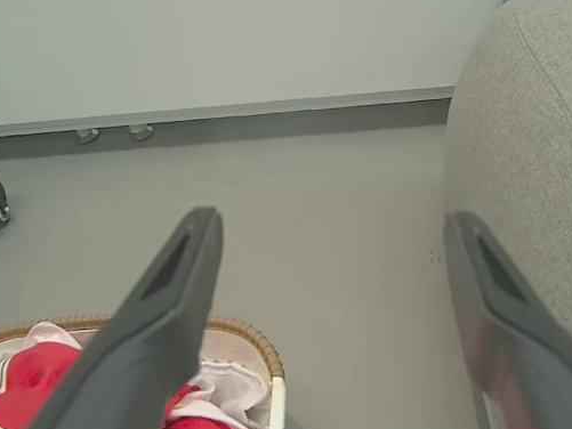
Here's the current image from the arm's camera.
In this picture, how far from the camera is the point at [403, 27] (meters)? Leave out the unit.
0.71
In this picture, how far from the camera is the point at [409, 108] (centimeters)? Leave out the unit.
86
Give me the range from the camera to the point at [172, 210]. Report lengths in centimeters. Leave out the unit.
77
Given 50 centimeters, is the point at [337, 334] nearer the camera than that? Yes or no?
No.
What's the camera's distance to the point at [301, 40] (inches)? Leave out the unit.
29
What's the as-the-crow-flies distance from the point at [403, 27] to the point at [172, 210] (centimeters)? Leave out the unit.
39
